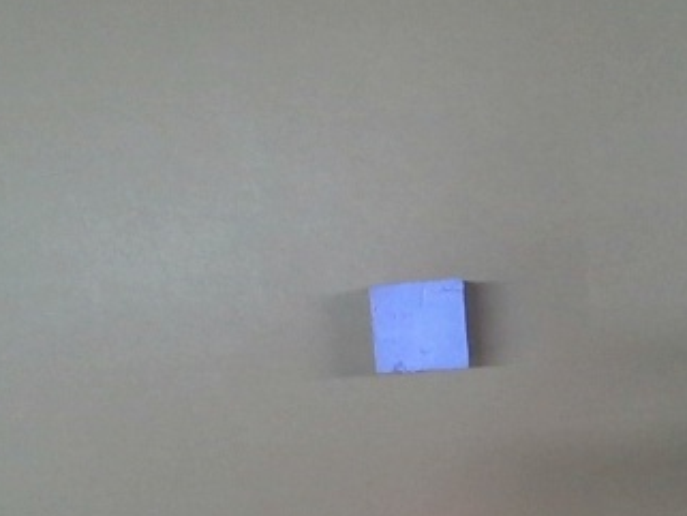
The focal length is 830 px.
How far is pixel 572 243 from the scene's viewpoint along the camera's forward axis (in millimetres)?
588

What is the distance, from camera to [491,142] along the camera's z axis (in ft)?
1.967

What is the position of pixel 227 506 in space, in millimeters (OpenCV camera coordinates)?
(-88, 189, 622)

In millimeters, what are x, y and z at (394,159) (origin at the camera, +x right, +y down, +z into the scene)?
(38, -69, 610)

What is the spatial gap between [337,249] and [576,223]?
173mm

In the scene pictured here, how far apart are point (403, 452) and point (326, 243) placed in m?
0.165

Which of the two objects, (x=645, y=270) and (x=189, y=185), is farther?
(x=189, y=185)

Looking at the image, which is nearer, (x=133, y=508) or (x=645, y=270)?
(x=645, y=270)

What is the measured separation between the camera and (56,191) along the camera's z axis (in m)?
0.649

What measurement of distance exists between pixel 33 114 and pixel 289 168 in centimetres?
19.9

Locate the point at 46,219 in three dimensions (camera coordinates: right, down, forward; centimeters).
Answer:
(-22.2, -2.7, 64.9)

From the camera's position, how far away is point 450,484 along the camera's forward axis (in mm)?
596

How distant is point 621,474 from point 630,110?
10.24 inches

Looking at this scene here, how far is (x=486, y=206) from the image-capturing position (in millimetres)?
599

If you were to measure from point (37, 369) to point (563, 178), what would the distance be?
1.377 feet

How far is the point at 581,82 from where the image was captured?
0.591 m

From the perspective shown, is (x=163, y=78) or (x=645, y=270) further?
(x=163, y=78)

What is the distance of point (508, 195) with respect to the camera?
596 mm

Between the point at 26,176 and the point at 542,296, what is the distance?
0.395m

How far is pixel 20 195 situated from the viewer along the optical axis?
0.653m

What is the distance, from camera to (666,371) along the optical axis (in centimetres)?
57.5
